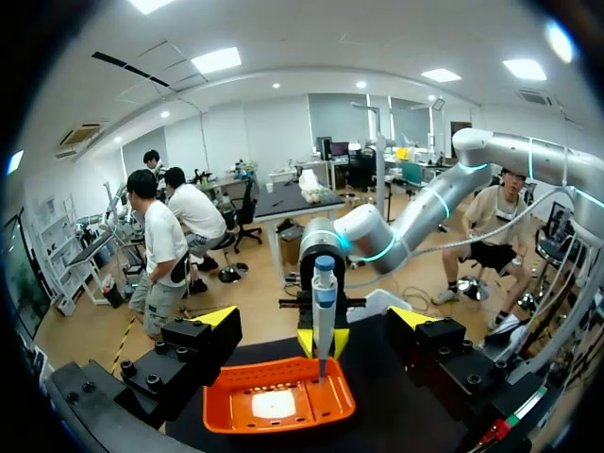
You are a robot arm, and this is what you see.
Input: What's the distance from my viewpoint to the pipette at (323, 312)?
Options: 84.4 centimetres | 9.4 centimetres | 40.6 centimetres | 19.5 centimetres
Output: 19.5 centimetres
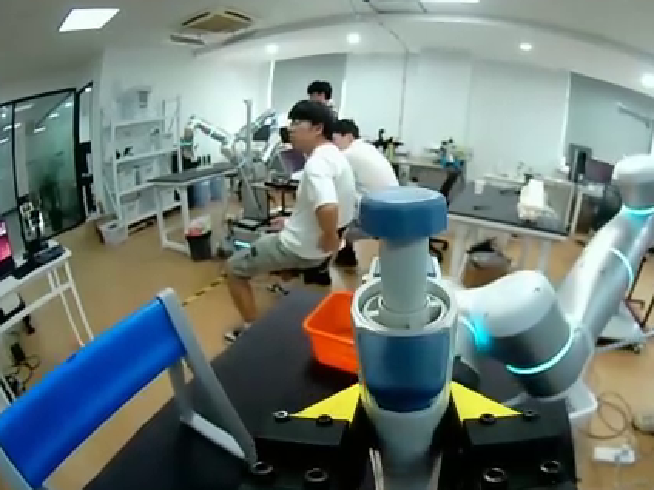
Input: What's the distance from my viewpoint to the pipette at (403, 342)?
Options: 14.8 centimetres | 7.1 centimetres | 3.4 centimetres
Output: 7.1 centimetres
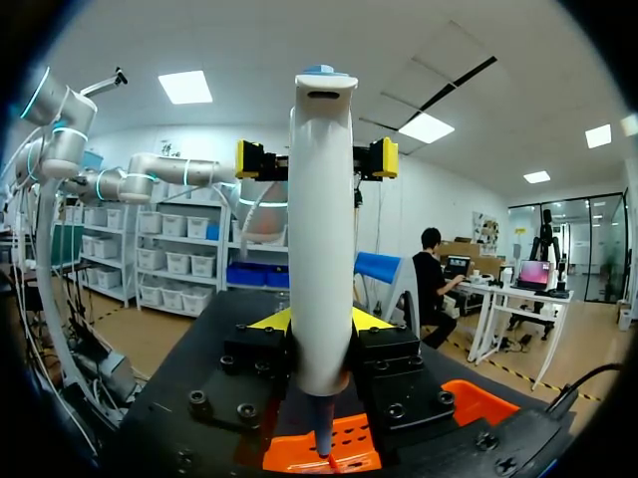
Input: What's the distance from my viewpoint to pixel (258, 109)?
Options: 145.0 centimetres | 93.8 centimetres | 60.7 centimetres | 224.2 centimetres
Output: 224.2 centimetres
